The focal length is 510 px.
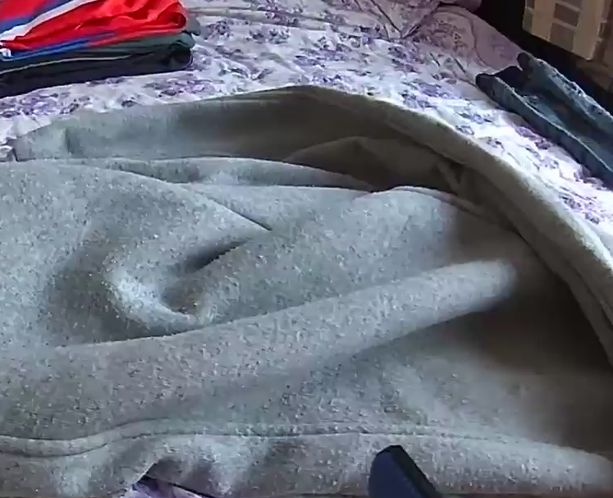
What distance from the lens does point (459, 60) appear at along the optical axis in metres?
0.781

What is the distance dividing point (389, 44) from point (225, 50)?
11.39 inches

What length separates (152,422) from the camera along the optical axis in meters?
0.156

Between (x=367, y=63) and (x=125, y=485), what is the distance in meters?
0.639

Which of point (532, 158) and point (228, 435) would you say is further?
point (532, 158)

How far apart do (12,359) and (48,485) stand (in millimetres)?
46

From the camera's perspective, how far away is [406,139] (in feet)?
1.001

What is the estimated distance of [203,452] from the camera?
0.162 metres

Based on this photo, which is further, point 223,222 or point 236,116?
point 236,116

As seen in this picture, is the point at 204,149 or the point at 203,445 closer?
the point at 203,445

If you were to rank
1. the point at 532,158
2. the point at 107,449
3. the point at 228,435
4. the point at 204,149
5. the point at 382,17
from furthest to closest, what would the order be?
the point at 382,17 → the point at 532,158 → the point at 204,149 → the point at 228,435 → the point at 107,449

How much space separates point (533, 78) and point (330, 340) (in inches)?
24.95

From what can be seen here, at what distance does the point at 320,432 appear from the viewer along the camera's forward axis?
17.9 centimetres

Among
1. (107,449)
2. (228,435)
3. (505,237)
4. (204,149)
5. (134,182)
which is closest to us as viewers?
(107,449)

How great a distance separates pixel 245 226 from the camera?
20.9 centimetres

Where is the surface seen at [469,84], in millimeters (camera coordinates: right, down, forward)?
(250, -240, 688)

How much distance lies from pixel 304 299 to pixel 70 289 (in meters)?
0.091

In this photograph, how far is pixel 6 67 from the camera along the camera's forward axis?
1.472 feet

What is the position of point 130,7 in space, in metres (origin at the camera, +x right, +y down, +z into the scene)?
(-0.180, -0.281, 0.505)

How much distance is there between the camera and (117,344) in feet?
0.538

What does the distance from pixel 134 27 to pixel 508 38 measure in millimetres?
691

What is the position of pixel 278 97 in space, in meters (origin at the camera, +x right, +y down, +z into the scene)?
(-0.015, -0.104, 0.337)

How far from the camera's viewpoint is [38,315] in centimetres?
16.3
